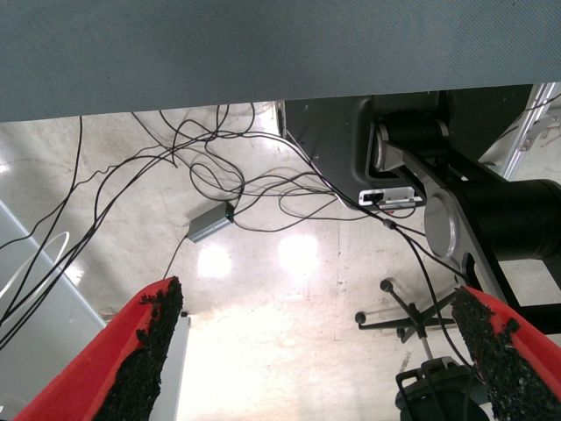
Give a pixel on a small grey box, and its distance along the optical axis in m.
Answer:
(209, 224), 1.372 m

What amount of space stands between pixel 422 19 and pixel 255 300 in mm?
1874

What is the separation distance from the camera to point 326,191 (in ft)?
4.628

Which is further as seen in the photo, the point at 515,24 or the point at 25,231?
the point at 25,231

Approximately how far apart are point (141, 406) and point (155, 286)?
2.7cm

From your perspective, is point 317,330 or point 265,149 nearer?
point 265,149

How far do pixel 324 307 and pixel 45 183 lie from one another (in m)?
1.529

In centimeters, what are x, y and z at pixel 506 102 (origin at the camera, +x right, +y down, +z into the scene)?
(55.4, -28.2, 85.0)

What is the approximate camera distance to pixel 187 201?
1.401 meters

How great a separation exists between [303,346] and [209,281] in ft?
3.172

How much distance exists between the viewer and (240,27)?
0.562 feet

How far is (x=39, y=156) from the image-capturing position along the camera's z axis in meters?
1.218

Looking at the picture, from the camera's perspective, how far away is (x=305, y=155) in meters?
0.918

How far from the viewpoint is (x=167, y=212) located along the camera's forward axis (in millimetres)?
1439

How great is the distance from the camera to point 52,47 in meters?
0.172

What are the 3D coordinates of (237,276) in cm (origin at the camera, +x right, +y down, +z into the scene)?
(-25.2, 32.6, 177.3)

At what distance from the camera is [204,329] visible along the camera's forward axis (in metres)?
2.136
